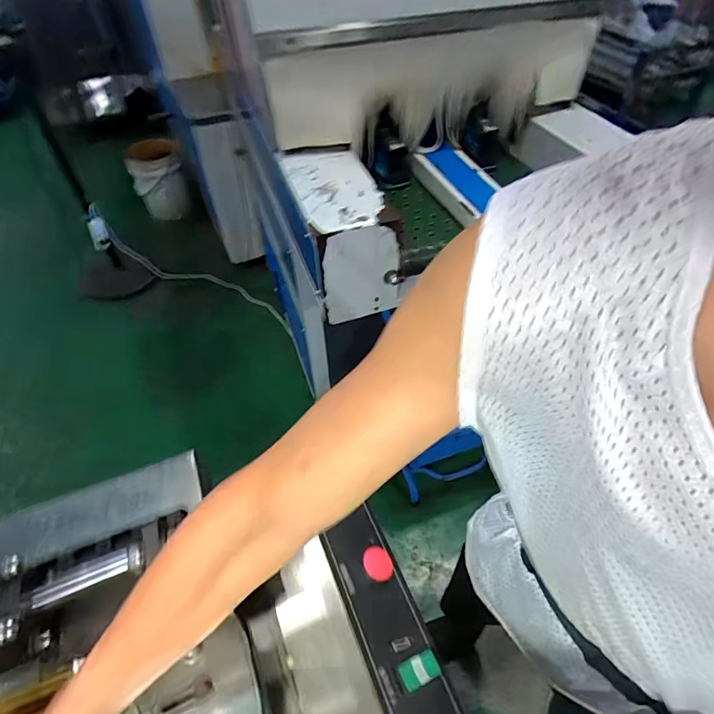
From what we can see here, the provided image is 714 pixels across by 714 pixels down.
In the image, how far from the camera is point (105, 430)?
2.16m

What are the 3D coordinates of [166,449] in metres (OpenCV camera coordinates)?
(-1.046, 0.508, 2.367)

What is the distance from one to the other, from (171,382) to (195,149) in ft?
3.85

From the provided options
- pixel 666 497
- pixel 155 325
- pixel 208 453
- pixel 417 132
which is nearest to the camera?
pixel 666 497

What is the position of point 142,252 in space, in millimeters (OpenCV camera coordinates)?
(-1098, -535, 2208)

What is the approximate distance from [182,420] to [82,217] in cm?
111.9

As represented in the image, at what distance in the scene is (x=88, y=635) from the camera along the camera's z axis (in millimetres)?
410

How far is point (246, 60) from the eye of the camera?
1417 millimetres

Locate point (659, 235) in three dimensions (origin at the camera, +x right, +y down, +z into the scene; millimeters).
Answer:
(120, -48, 171)

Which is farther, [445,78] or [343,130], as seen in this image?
[343,130]

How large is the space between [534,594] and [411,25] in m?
0.91

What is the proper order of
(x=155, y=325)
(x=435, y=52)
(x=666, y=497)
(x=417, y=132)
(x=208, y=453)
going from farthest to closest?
(x=208, y=453) > (x=155, y=325) > (x=417, y=132) > (x=435, y=52) > (x=666, y=497)

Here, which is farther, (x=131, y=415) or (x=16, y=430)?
(x=131, y=415)

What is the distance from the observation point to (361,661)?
0.49m

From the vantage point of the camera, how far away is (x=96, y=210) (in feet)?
6.58

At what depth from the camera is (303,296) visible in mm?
1143

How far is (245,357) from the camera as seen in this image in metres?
2.33

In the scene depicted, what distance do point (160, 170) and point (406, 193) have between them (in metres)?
1.92

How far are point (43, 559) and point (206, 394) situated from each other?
199.3 centimetres

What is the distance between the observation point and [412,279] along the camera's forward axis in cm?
84.2

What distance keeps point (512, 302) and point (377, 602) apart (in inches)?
18.71

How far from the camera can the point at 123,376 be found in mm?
2173

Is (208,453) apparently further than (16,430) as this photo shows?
Yes
